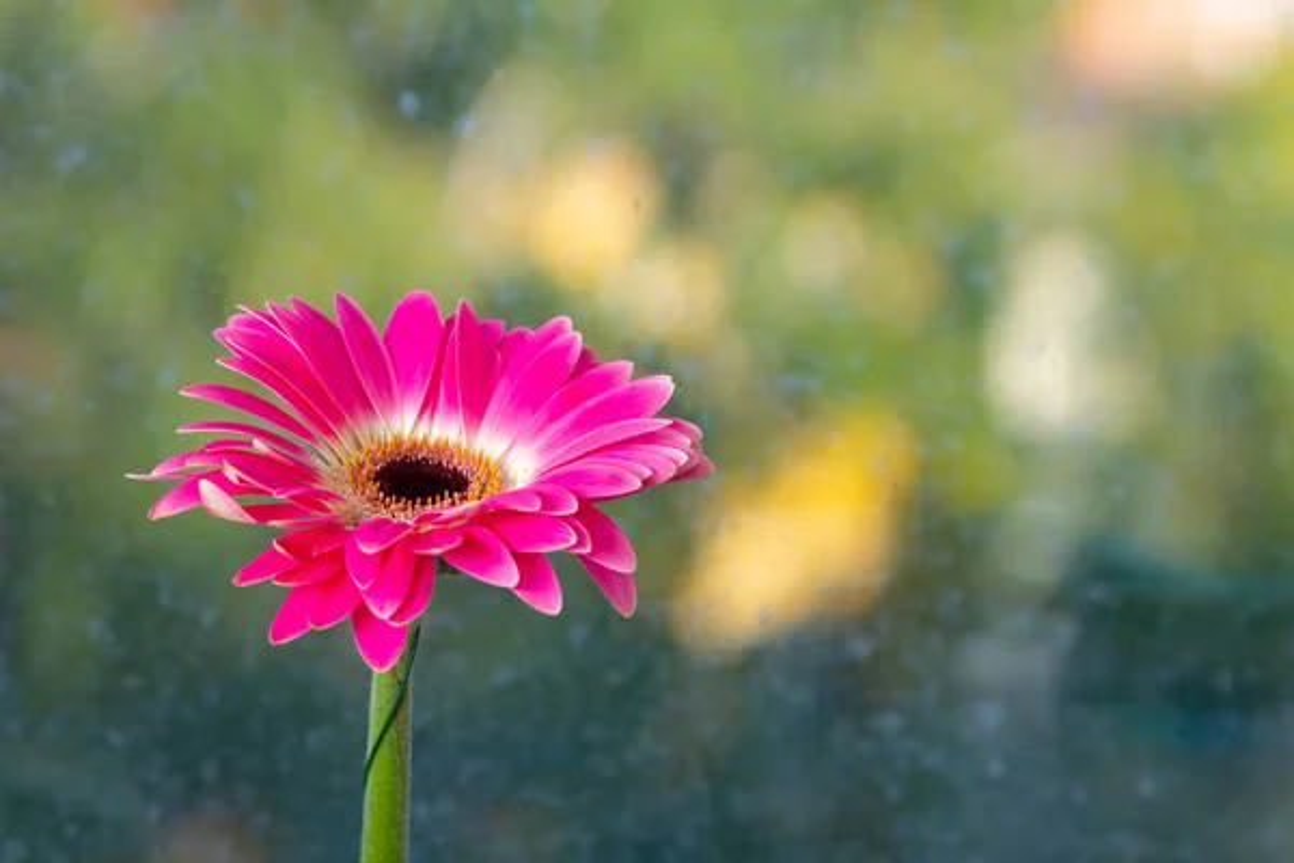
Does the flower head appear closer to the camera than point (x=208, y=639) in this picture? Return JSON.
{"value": true}
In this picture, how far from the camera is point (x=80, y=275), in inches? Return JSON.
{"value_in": 19.7}
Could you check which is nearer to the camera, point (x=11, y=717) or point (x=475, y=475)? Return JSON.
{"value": "point (x=475, y=475)"}
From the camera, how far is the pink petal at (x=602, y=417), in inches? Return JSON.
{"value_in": 15.0}
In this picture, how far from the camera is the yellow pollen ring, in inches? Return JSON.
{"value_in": 15.1}
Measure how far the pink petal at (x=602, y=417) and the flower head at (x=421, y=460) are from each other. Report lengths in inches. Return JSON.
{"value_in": 1.3}
